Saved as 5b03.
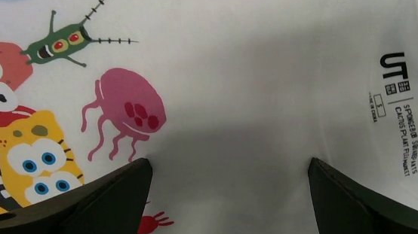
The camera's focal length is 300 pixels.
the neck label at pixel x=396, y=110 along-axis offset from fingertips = 0.02 m
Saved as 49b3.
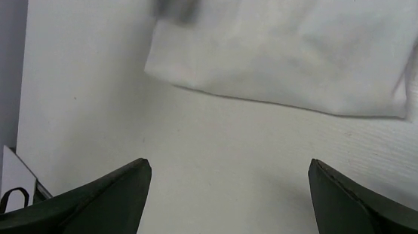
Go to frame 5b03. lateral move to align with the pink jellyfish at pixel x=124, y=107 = 0.05 m left
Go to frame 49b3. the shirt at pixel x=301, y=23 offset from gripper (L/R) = 0.05 m right
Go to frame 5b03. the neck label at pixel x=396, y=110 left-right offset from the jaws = 0.08 m right
